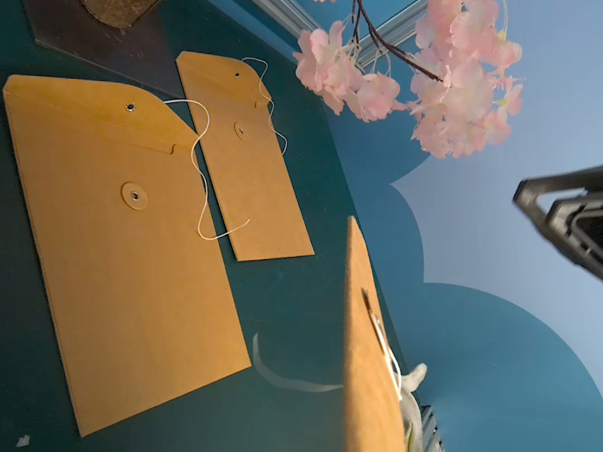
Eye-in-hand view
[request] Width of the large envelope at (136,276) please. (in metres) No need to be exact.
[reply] 0.14 metres
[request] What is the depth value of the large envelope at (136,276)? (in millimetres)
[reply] 307 millimetres
